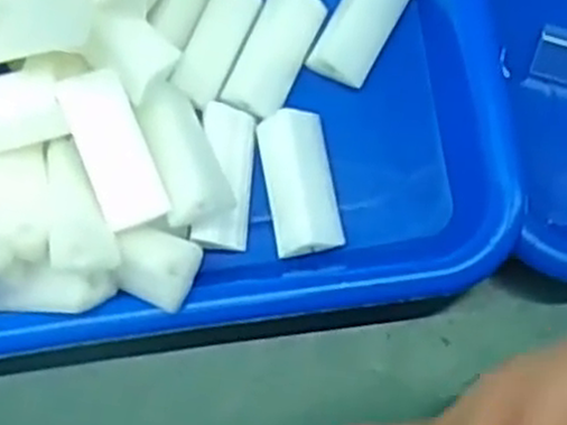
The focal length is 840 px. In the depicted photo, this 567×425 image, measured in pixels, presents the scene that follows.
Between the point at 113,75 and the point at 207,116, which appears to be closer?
the point at 113,75

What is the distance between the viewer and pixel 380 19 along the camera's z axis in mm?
284

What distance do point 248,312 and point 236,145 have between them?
5.7 cm

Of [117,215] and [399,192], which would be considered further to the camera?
[399,192]

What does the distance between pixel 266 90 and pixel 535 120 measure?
0.301 ft

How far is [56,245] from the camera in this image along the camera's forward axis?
9.22 inches

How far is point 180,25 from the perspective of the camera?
28.0 cm

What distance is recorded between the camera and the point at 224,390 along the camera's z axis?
0.275m

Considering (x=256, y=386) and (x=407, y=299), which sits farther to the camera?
(x=256, y=386)

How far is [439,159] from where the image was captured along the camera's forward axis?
27.9 cm

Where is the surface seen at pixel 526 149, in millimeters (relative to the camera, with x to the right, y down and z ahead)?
(82, -21, 281)

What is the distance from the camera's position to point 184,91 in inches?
10.84

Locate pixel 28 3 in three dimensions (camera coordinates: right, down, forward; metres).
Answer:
(-0.065, -0.054, 0.220)

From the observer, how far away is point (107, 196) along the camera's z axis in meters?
0.243

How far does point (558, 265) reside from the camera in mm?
250

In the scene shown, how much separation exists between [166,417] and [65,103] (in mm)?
105

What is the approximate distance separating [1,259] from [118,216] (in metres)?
0.033

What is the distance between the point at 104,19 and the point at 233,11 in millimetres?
54

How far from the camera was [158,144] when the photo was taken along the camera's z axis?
0.249 meters

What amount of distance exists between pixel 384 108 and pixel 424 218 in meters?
0.040

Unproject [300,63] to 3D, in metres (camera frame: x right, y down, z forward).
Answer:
(0.006, -0.051, 0.288)
